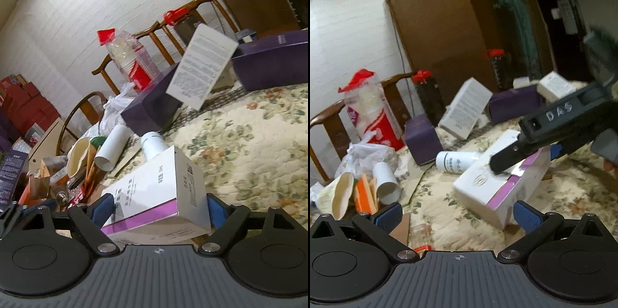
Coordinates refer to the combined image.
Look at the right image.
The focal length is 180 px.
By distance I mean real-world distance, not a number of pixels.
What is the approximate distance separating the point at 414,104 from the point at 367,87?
1077 mm

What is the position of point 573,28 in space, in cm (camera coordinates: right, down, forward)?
(181.3, -208.0, 191.3)

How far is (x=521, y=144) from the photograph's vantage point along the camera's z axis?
0.145 meters

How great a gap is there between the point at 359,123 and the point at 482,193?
442mm

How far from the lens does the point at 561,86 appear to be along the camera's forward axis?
329 millimetres

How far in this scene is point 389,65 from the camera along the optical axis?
4.053 feet

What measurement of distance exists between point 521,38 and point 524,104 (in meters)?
1.009

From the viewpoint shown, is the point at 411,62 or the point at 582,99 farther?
the point at 411,62

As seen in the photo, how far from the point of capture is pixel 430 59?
1164 mm

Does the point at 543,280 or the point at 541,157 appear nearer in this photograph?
the point at 543,280

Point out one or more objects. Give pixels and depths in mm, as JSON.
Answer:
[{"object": "white box", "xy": [501, 186], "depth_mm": 165}, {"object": "white bottle", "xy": [454, 162], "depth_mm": 280}]

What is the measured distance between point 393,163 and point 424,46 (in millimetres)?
1126

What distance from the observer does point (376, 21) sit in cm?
104.3

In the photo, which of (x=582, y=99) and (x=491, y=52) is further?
(x=491, y=52)

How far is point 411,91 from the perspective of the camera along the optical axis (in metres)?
1.377

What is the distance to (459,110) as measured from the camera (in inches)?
13.89

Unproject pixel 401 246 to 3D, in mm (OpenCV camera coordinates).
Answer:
(-26, 39, 64)

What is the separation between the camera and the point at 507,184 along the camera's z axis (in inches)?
6.46
